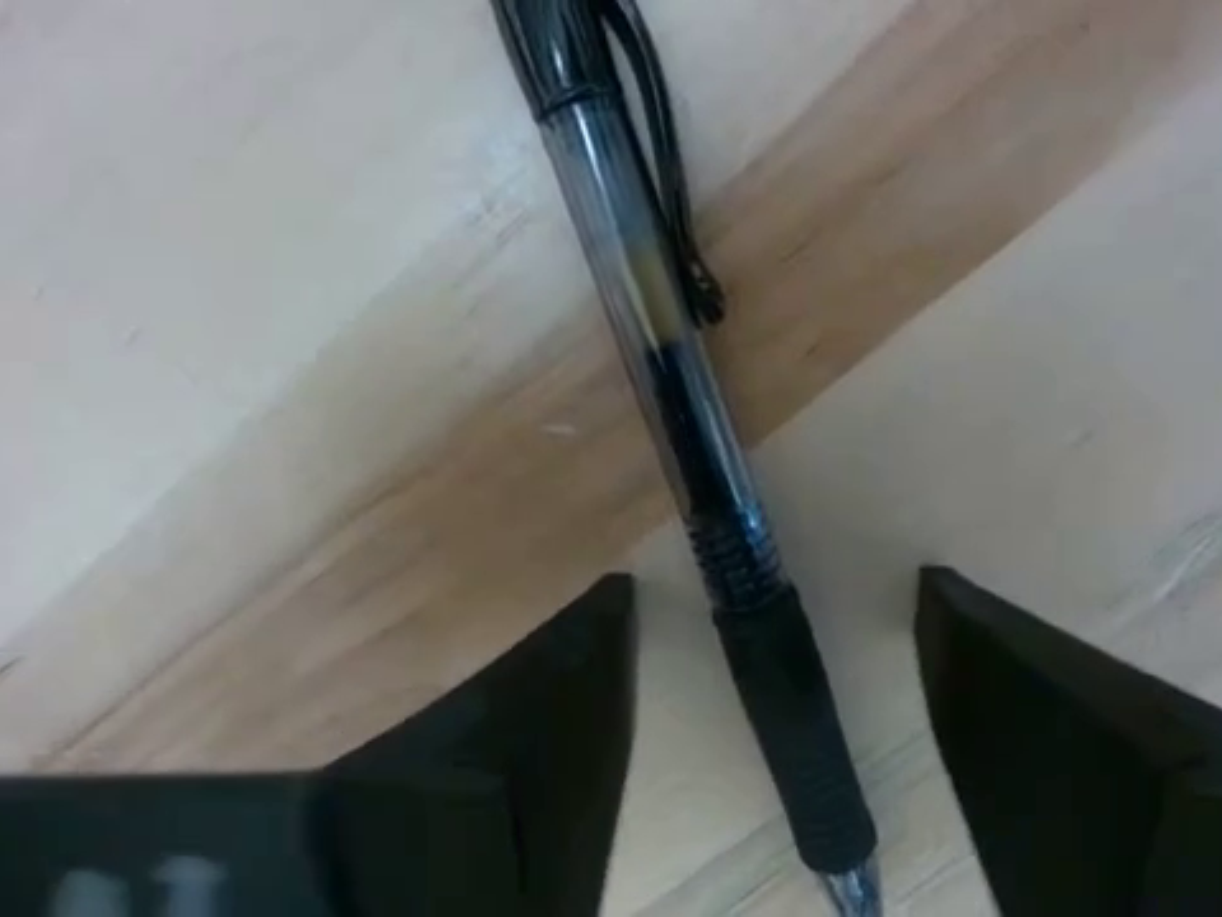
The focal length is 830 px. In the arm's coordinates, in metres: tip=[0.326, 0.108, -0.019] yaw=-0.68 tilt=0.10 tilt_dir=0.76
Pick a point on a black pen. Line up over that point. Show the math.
Black pen: pixel (688, 447)
Where the gripper would land: (774, 610)
Error right in the picture ≈ -0.011 m
Error up in the picture ≈ 0.027 m
Picture right, in the arm's axes = (cos(yaw), sin(yaw)) = (cos(-0.68), sin(-0.68)) = (0.778, -0.629)
Picture up, in the arm's axes = (-sin(yaw), cos(yaw)) = (0.629, 0.778)
Move = error right × picture right + error up × picture up = -0.011 × (0.778, -0.629) + 0.027 × (0.629, 0.778) = (0.008, 0.028) m
Target = tip + move = (0.326, 0.108) + (0.008, 0.028) = (0.334, 0.136) m
Length of the move = √(0.008² + 0.028²) = 0.029 m
Lined up to begin with (within 0.02 m)? 0.029 ≥ 0.02, so no
